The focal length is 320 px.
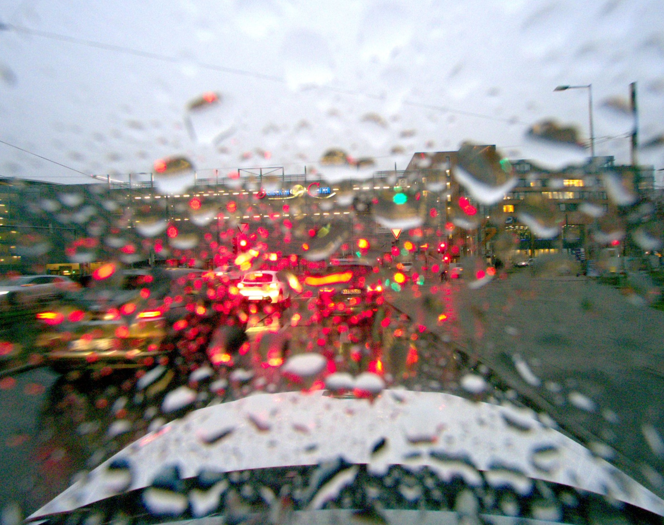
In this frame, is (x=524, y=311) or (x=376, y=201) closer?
(x=524, y=311)

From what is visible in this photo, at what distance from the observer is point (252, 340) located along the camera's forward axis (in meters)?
12.1

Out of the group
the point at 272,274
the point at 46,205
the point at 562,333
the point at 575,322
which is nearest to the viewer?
the point at 562,333

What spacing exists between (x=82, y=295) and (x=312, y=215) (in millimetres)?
73031

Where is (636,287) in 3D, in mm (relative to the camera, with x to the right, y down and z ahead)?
(11150, 903, 11443)

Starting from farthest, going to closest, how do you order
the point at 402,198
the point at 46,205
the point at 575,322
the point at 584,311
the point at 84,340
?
the point at 46,205
the point at 402,198
the point at 584,311
the point at 575,322
the point at 84,340

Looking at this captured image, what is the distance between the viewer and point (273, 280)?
12.7m

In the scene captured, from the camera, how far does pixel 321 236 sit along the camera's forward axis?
7645cm

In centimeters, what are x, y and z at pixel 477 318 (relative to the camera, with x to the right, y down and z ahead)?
(379, 144, 828)

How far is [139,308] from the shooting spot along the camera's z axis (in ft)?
14.8

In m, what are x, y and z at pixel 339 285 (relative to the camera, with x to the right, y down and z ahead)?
(0.21, 0.59, 8.36)

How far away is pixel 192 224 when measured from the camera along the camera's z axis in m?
78.5

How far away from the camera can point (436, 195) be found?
2056 centimetres

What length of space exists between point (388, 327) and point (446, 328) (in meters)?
1.43

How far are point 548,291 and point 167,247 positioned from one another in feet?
268

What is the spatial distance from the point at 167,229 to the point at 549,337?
85.2 metres

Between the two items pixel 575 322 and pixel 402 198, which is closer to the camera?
pixel 575 322

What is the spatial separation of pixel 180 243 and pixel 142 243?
9.28 m

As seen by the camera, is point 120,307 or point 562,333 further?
point 562,333

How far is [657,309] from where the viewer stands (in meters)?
7.71

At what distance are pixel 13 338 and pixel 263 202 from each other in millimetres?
14686

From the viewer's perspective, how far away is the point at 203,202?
7818 cm

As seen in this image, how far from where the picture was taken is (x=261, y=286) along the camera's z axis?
1241cm
